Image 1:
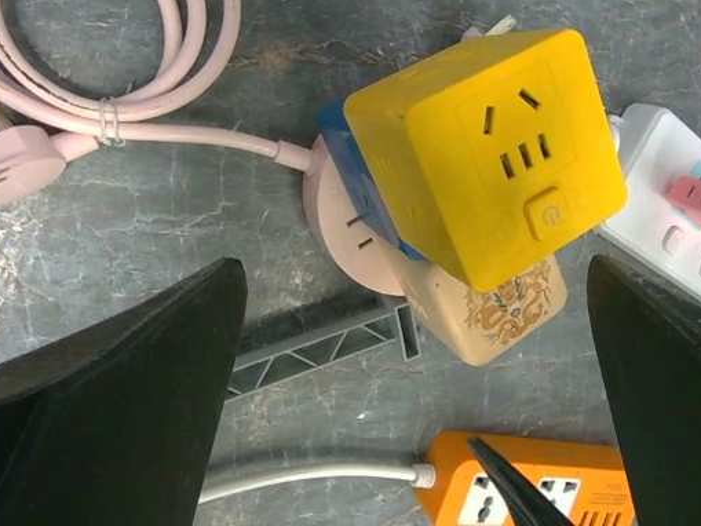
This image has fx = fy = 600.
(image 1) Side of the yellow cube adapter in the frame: right.
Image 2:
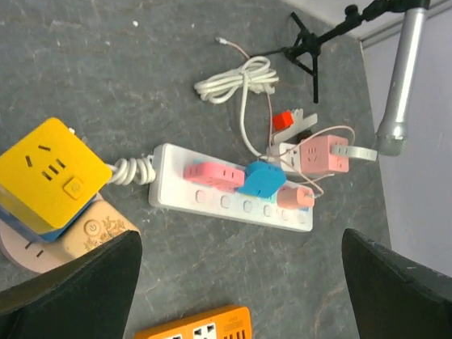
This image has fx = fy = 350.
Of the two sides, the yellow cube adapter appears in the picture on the left.
